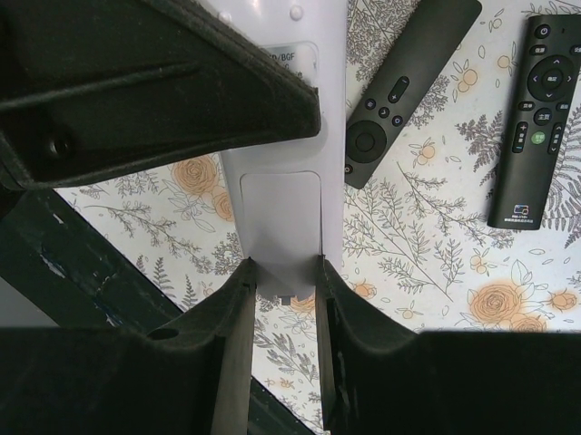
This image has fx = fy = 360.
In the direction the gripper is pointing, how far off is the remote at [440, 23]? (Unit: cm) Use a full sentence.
Ignoring sideways offset, the remote at [440, 23] is ahead of the fingertips along the tool axis by 17.8 cm.
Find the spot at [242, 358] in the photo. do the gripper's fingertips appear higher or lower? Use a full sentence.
In the photo, the gripper's fingertips appear higher than the spot at [242, 358].
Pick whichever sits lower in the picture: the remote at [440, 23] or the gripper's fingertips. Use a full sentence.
The gripper's fingertips are lower in the picture.
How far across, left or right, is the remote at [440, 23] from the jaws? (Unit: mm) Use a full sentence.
The left-right offset of the remote at [440, 23] with respect to the end effector is 103 mm to the right.
